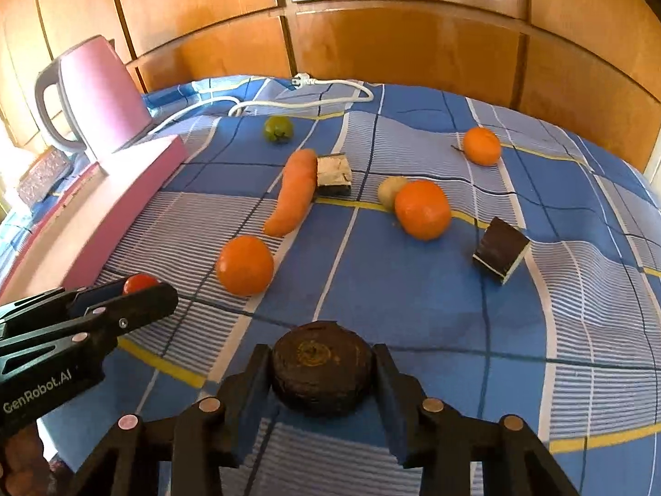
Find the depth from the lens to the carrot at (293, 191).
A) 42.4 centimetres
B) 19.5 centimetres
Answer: B
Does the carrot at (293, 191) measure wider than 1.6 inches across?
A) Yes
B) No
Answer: B
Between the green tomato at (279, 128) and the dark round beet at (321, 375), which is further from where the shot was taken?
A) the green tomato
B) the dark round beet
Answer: A
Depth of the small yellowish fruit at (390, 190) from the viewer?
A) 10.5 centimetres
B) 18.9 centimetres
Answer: B
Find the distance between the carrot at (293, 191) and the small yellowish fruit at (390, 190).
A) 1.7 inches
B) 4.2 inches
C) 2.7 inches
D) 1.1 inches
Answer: C
